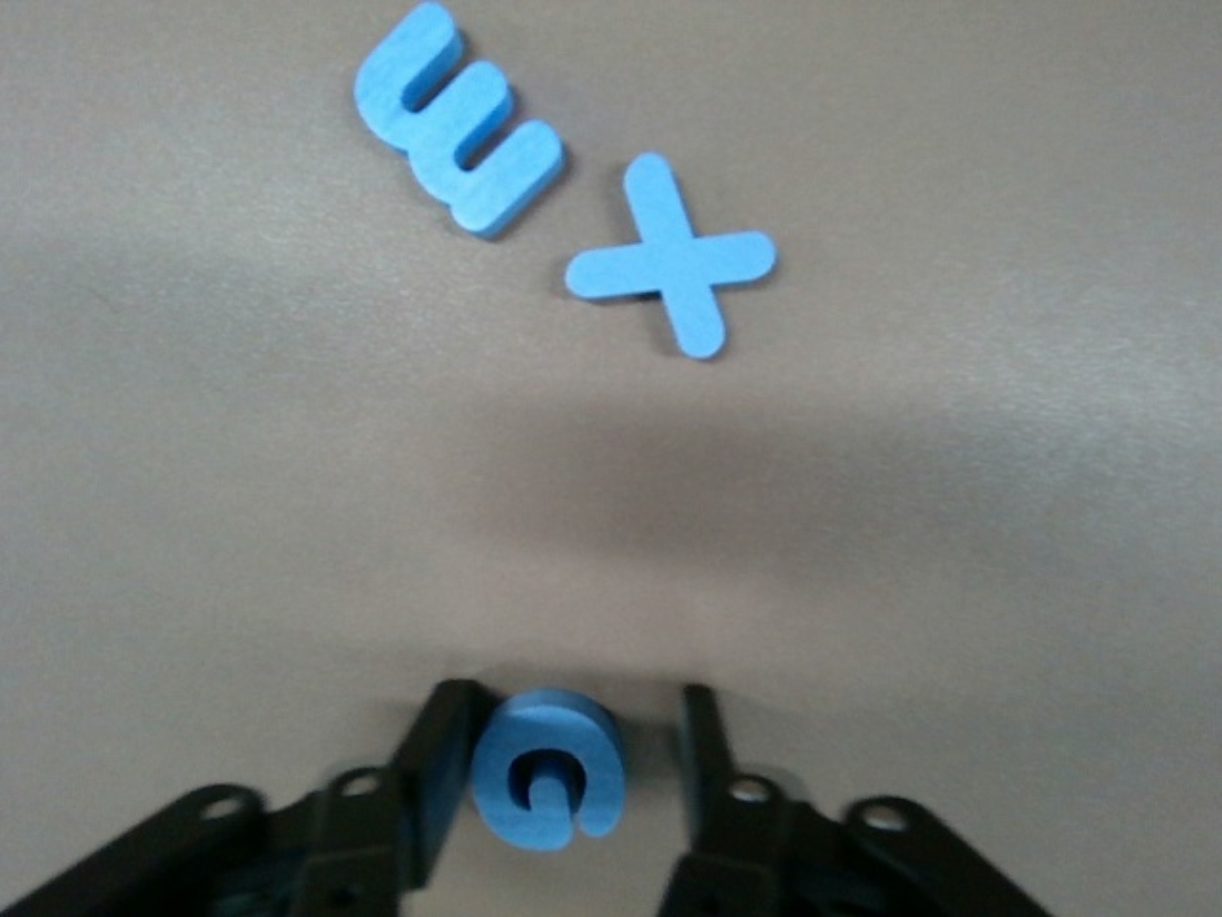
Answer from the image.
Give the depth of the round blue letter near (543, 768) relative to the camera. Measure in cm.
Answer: Looks like 15.0cm.
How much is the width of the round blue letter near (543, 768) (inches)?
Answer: Looks like 1.2in.
